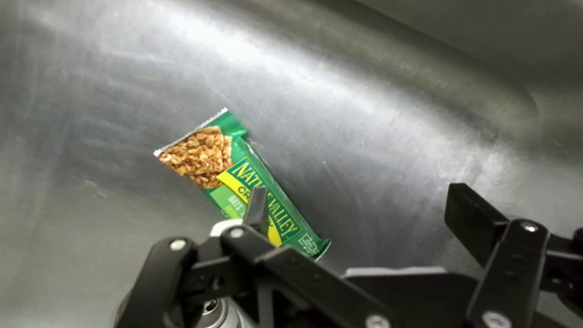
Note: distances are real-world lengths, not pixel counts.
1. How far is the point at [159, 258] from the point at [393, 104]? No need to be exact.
19 centimeters.
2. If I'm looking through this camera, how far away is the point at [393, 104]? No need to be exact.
24 centimeters.
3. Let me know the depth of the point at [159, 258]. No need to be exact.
10 centimeters.
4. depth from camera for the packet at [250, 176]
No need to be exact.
22 centimeters.
